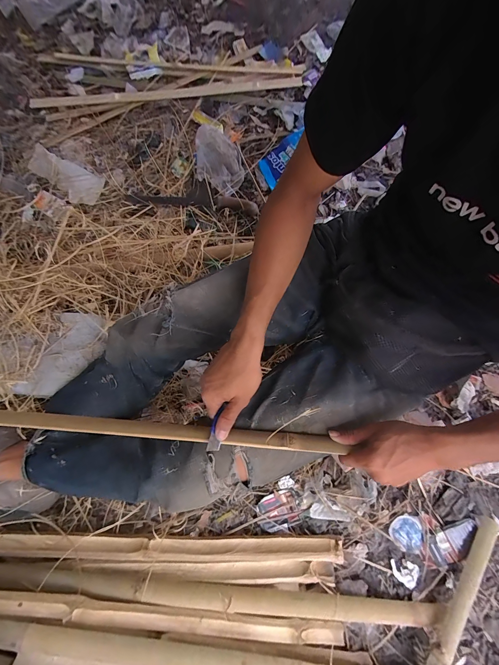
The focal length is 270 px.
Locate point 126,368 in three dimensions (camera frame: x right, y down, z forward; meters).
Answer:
(-0.228, 0.066, 0.505)

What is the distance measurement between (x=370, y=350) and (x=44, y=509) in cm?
77.4

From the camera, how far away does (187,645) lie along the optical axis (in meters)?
0.491

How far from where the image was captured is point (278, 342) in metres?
0.518

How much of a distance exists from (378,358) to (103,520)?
2.237 feet

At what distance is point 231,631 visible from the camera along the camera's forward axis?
509 millimetres

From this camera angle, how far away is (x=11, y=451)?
533 mm

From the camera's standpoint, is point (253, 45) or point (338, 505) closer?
point (338, 505)

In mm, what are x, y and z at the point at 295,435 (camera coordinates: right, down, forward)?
(70, 154, 410)

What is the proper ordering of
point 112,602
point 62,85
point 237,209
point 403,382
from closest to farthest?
point 403,382
point 112,602
point 237,209
point 62,85

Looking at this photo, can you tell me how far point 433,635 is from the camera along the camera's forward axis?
535 millimetres

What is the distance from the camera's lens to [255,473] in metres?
0.413

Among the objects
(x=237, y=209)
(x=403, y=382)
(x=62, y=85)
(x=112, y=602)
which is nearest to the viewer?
(x=403, y=382)

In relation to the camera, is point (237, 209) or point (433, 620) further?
point (237, 209)

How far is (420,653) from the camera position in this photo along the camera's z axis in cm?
52.7

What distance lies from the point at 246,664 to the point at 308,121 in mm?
845

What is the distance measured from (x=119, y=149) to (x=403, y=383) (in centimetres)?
104.9

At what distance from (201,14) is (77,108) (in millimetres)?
577

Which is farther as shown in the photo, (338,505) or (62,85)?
(62,85)

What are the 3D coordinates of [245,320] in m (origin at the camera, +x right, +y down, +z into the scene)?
(-0.005, -0.017, 0.384)

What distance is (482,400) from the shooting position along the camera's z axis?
679mm

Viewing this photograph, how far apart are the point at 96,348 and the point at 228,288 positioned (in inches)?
14.71

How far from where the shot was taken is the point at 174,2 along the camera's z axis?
1.038m
